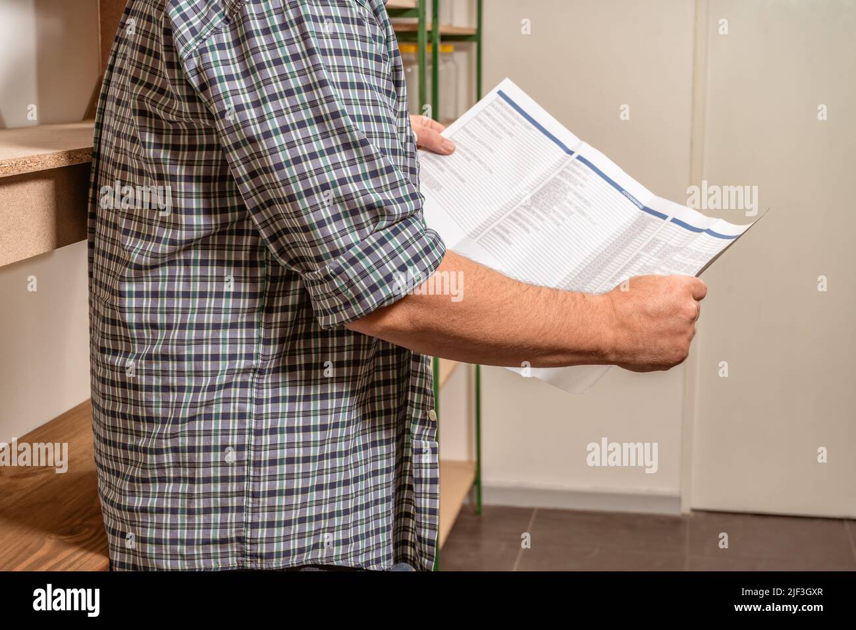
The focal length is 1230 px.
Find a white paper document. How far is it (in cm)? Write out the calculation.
Location: (556, 210)
Edges: (420, 153), (695, 274)
Apparent span = sqrt((695 - 420)^2 + (274 - 153)^2) = 300 px
Physical span ≈ 29.3 cm
Distance = focal length * physical span / apparent span = 1230 * 29.3 / 300 = 120.1 cm
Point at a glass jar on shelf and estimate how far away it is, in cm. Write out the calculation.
Location: (445, 83)
Edges: (442, 43), (448, 123)
Apparent span = sqrt((448 - 442)^2 + (123 - 43)^2) = 80 px
Physical span ≈ 13.7 cm
Distance = focal length * physical span / apparent span = 1230 * 13.7 / 80 = 210.6 cm
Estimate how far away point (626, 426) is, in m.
2.181
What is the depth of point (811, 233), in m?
2.085
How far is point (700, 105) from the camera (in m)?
2.063
